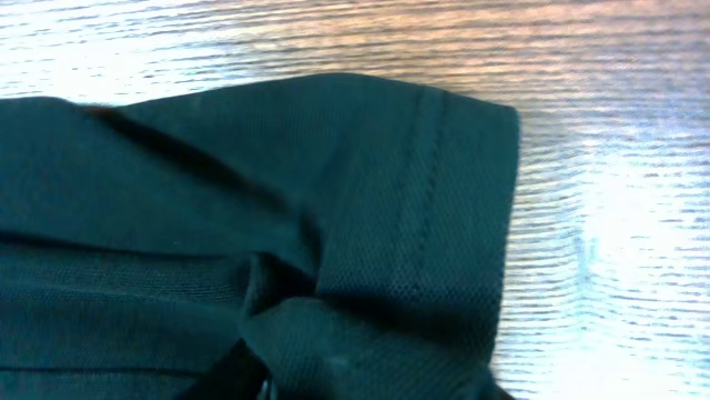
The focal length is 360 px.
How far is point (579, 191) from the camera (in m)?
0.088
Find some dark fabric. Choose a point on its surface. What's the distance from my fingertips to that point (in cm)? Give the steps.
Where the fingertips would meet: at (350, 331), depth ≈ 9.5 cm
Dark fabric: at (274, 212), depth ≈ 9.5 cm
Ahead = object depth - fingertip depth = 9.5 - 9.5 = 0.0 cm
Right of the fingertips ≈ -2.0 cm
Down from the fingertips ≈ -3.1 cm
Straight-line distance = √(ahead² + right² + down²) = √(0.0² + (-2.0)² + (-3.1)²) = 3.7 cm
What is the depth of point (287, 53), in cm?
9.4
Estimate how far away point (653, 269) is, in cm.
8.8
